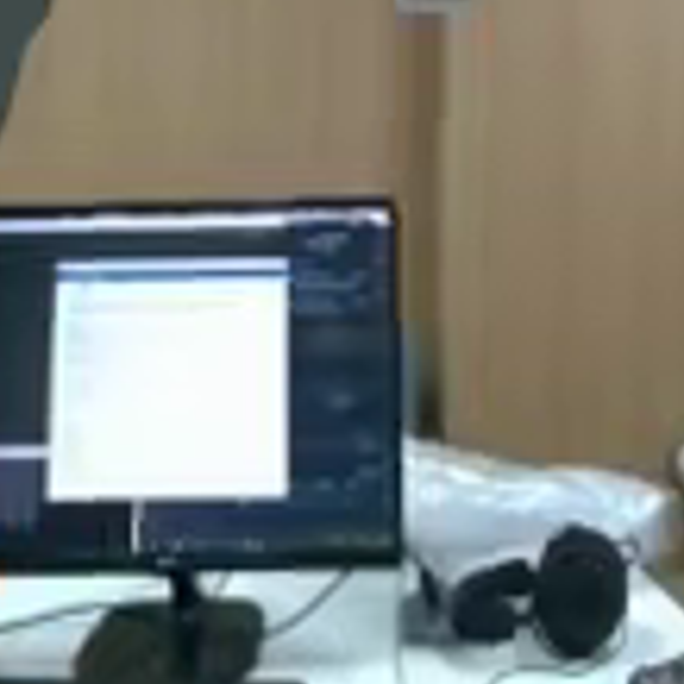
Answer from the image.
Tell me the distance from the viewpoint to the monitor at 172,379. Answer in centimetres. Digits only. 104
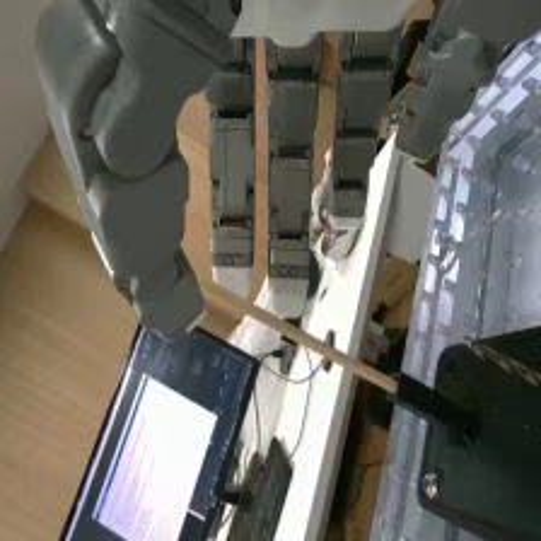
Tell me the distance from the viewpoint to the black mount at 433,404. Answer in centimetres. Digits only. 16
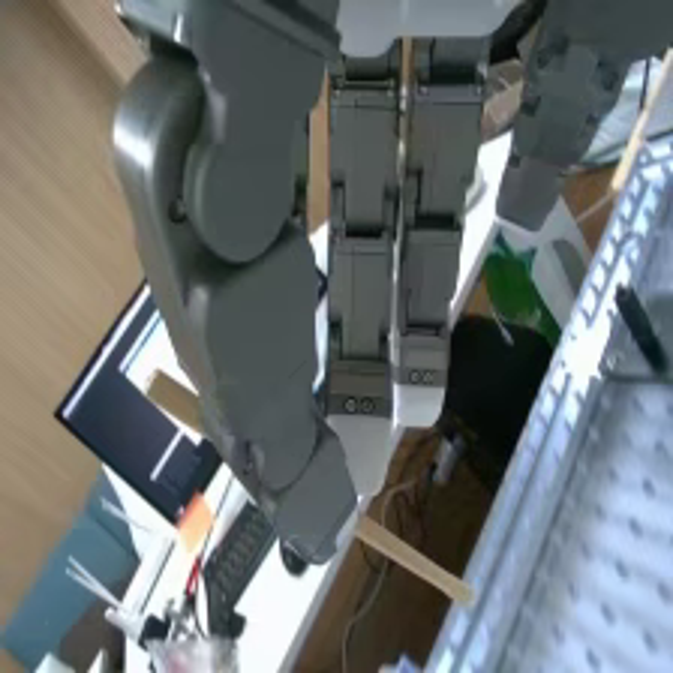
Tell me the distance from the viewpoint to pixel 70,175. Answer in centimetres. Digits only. 225
